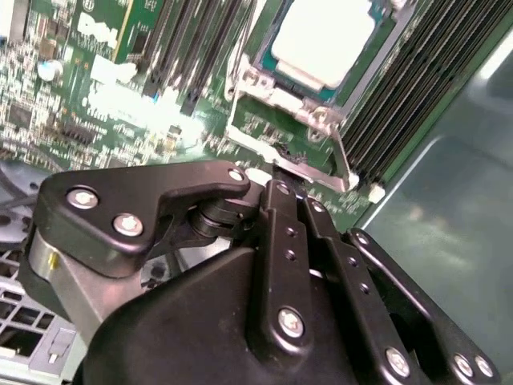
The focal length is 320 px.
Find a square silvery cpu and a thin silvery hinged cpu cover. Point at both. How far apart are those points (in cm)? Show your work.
Square silvery cpu: pixel (325, 41), depth: about 16.2 cm
Thin silvery hinged cpu cover: pixel (272, 98), depth: about 17.7 cm
Offset in the image plane: about 3.6 cm
Depth offset = 17.7 - 16.2 = 1.5 cm
Distance = sqrt(offset in the image plane^2 + depth offset^2) = sqrt(3.6^2 + 1.5^2) = 3.9 cm
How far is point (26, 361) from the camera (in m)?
0.17
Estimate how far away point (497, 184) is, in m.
0.15
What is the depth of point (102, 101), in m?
0.18
